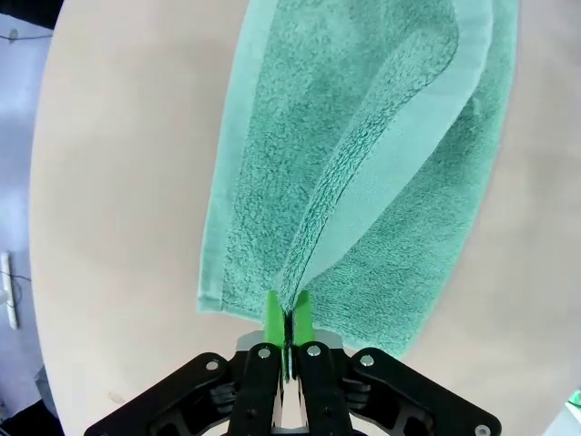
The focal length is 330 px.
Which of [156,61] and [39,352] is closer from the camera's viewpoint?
[156,61]

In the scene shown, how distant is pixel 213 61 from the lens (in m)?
0.19

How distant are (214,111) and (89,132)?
101 mm

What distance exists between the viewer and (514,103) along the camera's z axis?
18.0cm

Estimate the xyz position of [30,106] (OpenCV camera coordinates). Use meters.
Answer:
(-1.158, -0.507, 1.087)

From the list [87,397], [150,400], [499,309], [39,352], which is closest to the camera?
[150,400]

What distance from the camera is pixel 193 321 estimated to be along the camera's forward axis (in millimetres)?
237

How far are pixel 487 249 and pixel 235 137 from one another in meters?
0.19

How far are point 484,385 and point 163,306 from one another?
0.29 m

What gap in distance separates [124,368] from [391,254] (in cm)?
25.3

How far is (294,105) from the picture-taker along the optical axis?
0.631 ft

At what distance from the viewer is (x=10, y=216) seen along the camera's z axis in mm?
1223

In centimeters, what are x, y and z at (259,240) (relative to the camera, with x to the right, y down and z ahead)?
(-2.0, 1.5, 21.4)

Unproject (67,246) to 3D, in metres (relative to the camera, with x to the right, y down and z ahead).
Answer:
(-0.186, 0.023, 0.232)

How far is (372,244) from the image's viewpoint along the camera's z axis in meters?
0.21

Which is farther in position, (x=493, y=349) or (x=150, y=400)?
(x=493, y=349)

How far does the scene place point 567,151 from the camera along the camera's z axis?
0.599ft

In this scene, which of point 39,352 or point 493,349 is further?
point 39,352

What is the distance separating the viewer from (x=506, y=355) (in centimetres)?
22.7

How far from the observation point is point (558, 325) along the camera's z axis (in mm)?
217

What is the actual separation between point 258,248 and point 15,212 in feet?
5.43

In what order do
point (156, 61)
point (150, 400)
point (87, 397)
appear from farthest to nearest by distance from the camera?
point (87, 397) → point (156, 61) → point (150, 400)

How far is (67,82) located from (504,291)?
1.227 ft
